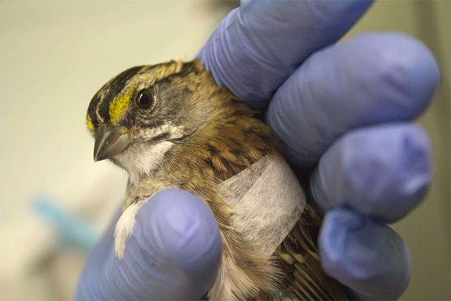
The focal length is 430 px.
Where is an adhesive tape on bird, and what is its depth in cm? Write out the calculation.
Location: (265, 201)
Opposite edges: (263, 157), (267, 254)
Size in pixels = √((267 − 263)² + (254 − 157)²) = 97 px
True size ≈ 2.4 cm
Depth = focal length × true size ÷ size in pixels = 430 × 2.4 ÷ 97 = 10.6 cm
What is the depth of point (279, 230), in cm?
10.6
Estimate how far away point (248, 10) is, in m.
0.114
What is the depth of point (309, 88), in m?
0.101
